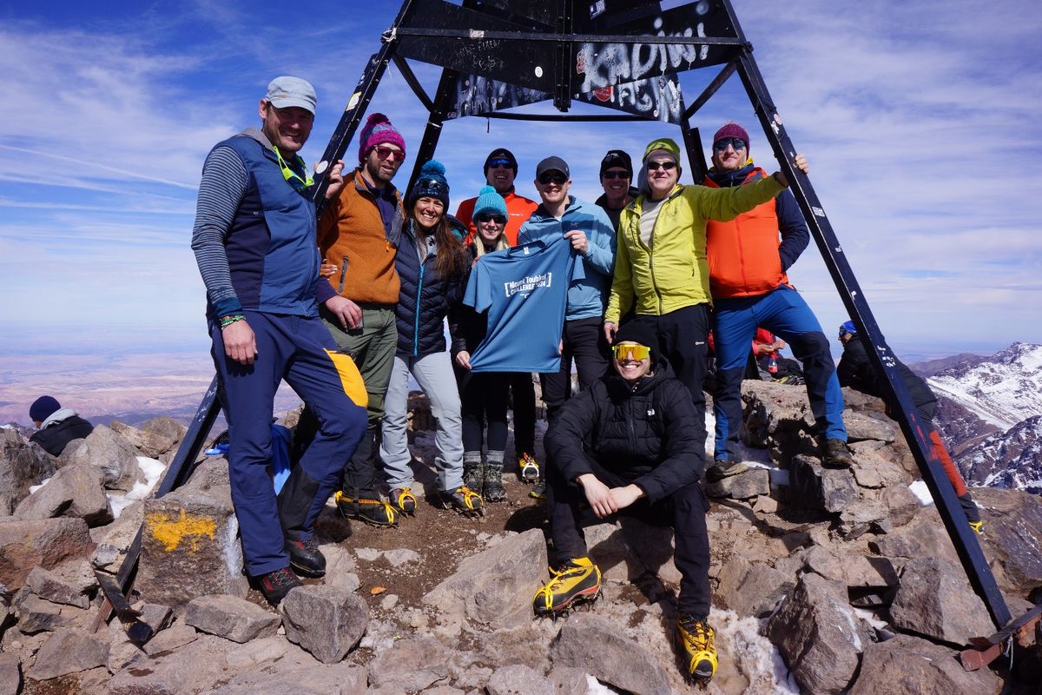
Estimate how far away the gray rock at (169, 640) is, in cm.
331.4
